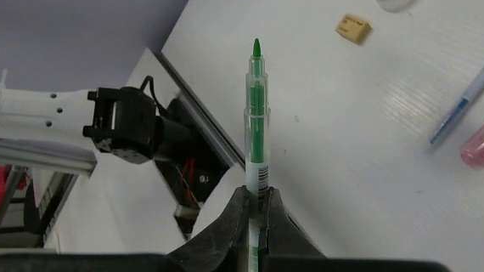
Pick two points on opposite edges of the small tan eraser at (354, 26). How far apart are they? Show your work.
Real span ≈ 2.5 cm
Edges: (348, 39), (359, 18)
Apparent span = √((359 - 348)² + (39 - 18)²) = 24 px
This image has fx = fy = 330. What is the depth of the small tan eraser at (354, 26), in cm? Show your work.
Distance from the camera = focal length × real span / apparent span = 330 × 2.5 / 24 = 34.4 cm
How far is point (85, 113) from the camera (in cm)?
39.5
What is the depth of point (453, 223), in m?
0.27
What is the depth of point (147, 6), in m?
0.64
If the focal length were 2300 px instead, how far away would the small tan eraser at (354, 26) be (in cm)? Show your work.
Distance from the camera = focal length × real span / apparent span = 2300 × 2.5 / 24 = 239.6 cm
